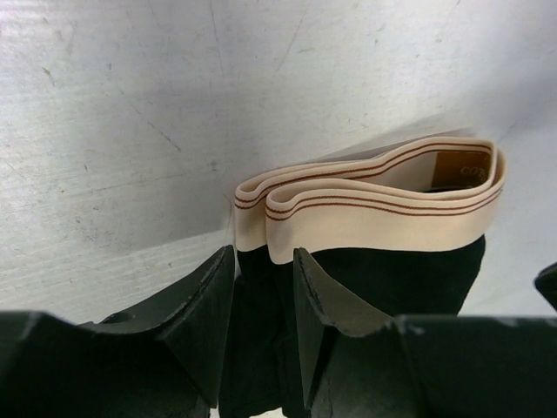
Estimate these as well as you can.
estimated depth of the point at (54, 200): 12.8cm
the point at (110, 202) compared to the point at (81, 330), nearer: the point at (81, 330)
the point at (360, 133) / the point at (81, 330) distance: 15.3cm
